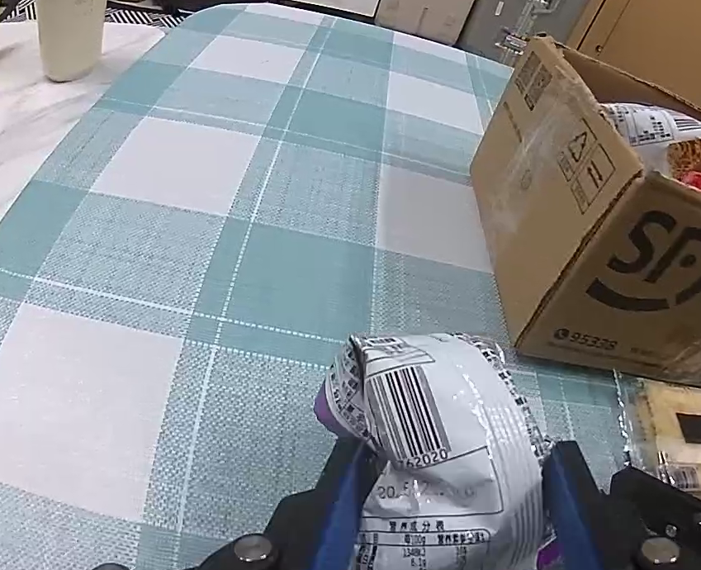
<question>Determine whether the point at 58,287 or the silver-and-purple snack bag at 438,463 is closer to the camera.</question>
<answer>the silver-and-purple snack bag at 438,463</answer>
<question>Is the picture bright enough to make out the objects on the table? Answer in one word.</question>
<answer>Yes</answer>
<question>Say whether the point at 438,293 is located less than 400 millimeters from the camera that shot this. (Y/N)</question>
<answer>Y</answer>
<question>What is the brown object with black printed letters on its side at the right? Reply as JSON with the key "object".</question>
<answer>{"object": "cardboard box"}</answer>
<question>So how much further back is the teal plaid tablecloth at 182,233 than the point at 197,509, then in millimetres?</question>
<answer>around 99 millimeters</answer>
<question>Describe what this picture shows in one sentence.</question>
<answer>A gripper holds a shiny packaged snack over a table with a checked cloth, next to an open cardboard box with more packaging inside.</answer>
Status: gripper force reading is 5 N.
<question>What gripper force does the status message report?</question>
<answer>The reported gripper force is 5 N.</answer>
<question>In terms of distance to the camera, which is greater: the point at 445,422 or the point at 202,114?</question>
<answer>the point at 202,114</answer>
